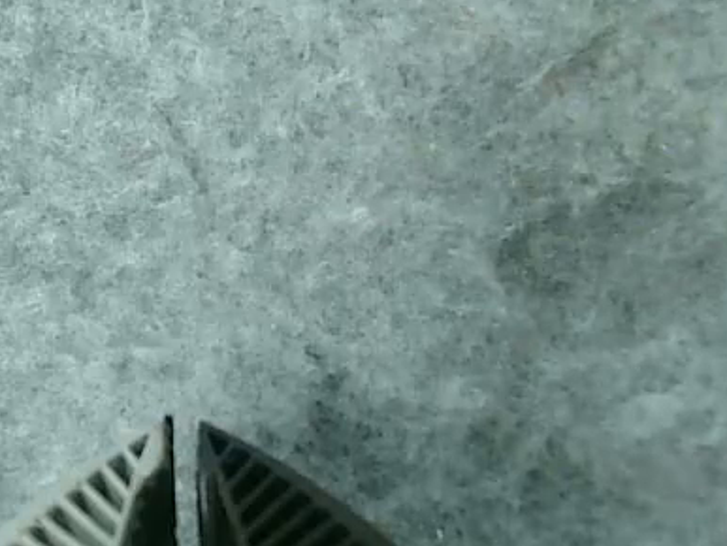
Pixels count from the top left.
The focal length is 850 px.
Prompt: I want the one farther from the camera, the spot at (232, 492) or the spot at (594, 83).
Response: spot at (594, 83)

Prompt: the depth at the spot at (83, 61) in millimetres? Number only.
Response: 184

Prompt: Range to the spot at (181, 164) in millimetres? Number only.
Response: 179

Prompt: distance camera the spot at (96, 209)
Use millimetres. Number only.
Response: 177

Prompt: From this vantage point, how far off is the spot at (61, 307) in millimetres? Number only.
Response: 172

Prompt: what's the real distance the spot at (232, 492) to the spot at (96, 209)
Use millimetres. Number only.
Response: 85

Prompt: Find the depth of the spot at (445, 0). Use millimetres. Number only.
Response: 188

